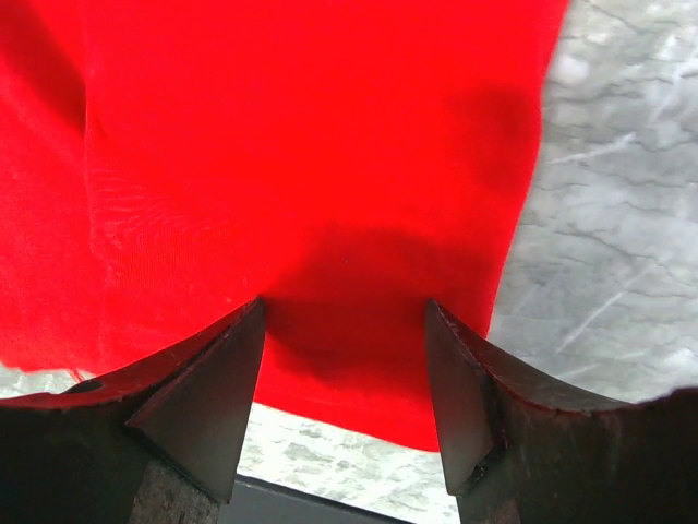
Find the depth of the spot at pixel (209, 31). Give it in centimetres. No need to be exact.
12 cm

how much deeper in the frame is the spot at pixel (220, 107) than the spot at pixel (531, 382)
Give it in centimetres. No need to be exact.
5 cm

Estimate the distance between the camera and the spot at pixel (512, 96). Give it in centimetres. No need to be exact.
11 cm

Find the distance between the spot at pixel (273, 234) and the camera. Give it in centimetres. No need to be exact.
14 cm

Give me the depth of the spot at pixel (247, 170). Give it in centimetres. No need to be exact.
13 cm

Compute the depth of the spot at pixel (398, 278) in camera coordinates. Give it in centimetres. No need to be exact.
14 cm

